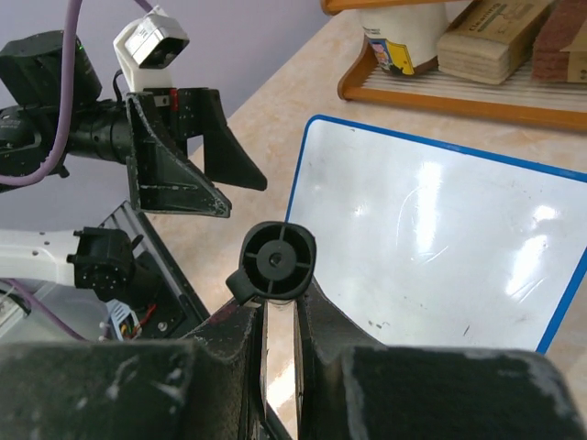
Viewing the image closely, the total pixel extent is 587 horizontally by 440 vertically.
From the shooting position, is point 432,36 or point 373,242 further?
point 432,36

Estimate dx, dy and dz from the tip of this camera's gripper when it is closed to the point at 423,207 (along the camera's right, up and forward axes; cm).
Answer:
(12.1, 3.4, 17.7)

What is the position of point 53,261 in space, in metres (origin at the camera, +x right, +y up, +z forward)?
(-0.316, -0.051, 0.469)

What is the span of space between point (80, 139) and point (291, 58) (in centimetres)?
62.6

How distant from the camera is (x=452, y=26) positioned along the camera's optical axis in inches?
19.69

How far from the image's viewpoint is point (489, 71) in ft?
1.564

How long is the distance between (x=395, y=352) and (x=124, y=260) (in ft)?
1.781

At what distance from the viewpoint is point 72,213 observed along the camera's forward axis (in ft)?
2.530

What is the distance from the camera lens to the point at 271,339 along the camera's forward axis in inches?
18.08

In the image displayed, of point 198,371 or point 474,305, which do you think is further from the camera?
point 474,305

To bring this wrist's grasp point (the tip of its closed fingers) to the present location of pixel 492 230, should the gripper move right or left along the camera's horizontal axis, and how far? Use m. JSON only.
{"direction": "right", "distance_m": 0.162}

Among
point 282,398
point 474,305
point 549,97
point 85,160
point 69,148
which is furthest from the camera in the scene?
point 85,160

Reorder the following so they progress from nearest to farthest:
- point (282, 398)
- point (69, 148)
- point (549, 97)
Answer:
point (69, 148) → point (282, 398) → point (549, 97)

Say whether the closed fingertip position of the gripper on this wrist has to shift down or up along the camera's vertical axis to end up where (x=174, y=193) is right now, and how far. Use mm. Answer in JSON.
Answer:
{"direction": "up", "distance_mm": 46}

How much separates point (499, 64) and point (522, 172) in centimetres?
27.1

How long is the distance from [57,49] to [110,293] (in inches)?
13.41

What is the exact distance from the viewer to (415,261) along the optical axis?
33.4cm

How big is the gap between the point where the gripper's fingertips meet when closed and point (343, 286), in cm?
26.1

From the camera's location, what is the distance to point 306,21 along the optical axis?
869 millimetres

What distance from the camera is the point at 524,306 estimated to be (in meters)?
0.270

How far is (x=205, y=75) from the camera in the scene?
2.604ft

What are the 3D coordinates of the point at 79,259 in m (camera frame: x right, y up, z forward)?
(-0.286, -0.049, 0.477)

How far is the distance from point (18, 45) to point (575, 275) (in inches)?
18.71

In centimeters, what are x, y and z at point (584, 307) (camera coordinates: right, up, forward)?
(26.6, -7.7, 32.5)

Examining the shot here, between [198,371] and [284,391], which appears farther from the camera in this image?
[284,391]

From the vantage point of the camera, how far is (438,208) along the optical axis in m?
0.315

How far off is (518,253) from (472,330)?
7.5cm
